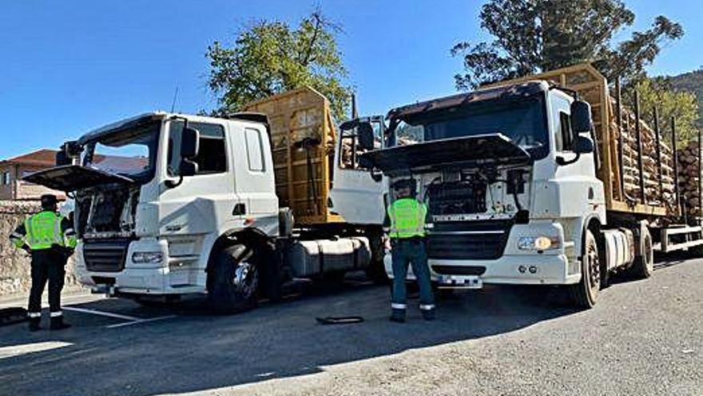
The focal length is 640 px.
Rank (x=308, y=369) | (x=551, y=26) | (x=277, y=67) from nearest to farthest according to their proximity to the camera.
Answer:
1. (x=308, y=369)
2. (x=277, y=67)
3. (x=551, y=26)

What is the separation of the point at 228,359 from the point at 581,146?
14.7 ft

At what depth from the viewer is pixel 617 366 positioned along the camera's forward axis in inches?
205

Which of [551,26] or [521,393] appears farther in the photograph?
[551,26]

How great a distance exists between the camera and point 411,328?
276 inches

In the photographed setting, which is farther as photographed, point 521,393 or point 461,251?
point 461,251

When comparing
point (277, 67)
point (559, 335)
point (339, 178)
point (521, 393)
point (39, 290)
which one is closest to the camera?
point (521, 393)

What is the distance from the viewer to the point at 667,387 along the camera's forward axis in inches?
180

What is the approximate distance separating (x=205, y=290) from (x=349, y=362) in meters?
3.11

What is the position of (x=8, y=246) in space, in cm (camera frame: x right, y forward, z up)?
(-660, 1224, -92)

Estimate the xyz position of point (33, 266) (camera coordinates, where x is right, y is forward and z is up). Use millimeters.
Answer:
(-4044, 8086, -873)

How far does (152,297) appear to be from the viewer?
801 centimetres

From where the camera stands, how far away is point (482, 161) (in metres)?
7.13

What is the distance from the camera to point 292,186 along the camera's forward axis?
1027 cm

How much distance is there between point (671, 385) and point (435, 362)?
1814 mm

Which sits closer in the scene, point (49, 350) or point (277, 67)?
point (49, 350)

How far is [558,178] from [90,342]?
5434 millimetres

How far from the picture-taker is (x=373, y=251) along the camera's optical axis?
10.9 meters

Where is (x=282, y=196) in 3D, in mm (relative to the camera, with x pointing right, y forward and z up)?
(-1115, 10273, 26)

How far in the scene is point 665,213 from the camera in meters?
12.1

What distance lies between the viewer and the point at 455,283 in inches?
287

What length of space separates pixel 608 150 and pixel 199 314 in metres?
6.02

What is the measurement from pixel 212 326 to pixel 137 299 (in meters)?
1.90
